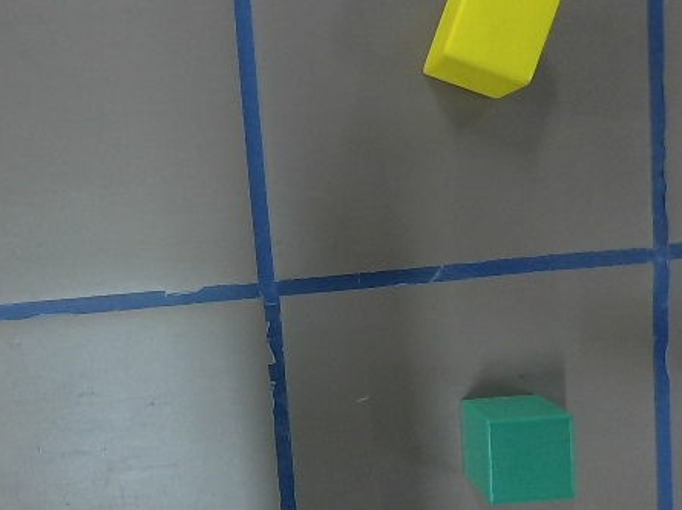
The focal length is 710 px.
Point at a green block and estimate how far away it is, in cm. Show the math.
Location: (518, 449)
Opposite edges: (463, 451), (572, 447)
Apparent size = √((572 − 463)² + (451 − 447)²) = 109 px
Actual size ≈ 6.2 cm
Distance = focal length × actual size ÷ apparent size = 710 × 6.2 ÷ 109 = 40.4 cm
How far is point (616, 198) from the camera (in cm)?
43.2
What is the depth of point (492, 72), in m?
0.38
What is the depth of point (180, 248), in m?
0.43
